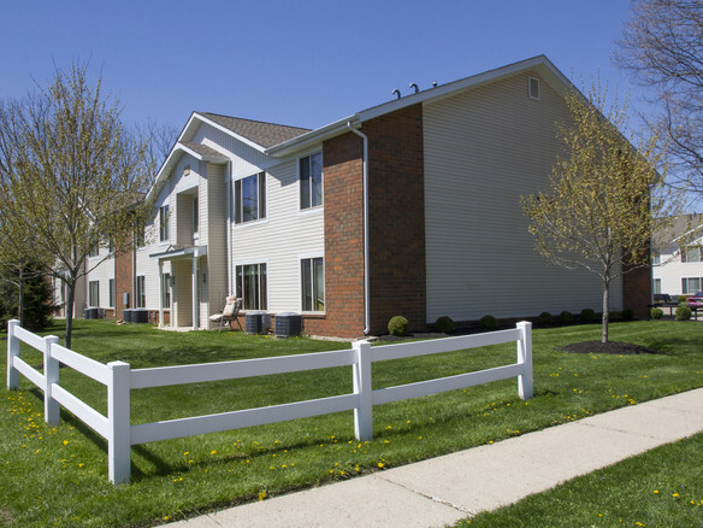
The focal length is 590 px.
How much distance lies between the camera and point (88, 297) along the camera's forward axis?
116 ft

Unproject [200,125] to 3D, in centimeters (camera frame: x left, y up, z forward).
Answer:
(580, 529, 2279)

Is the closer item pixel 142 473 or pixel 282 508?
pixel 282 508

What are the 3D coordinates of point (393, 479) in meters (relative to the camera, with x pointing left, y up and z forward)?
(-0.33, -1.73, 4.78)

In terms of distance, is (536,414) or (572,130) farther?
(572,130)

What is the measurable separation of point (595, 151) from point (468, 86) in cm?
532

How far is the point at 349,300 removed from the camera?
49.6ft

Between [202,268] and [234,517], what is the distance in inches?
723

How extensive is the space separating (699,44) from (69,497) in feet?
69.3

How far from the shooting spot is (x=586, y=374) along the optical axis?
9.32m

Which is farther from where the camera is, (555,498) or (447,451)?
(447,451)

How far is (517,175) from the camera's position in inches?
721

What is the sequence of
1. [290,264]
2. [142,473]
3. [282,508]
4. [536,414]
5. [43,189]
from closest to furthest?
1. [282,508]
2. [142,473]
3. [536,414]
4. [43,189]
5. [290,264]

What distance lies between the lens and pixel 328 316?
1589 centimetres

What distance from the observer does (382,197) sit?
15.0m

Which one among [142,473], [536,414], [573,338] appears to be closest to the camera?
[142,473]

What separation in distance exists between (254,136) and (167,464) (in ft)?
51.3

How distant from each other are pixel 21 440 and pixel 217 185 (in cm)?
1556

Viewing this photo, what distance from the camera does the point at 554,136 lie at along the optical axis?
1943 centimetres

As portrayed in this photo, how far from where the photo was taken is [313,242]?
54.5 feet

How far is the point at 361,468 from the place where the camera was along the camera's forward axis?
5.00 metres

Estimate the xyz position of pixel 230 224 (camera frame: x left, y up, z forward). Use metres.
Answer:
(4.19, 1.36, 20.58)

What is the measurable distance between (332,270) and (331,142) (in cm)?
339
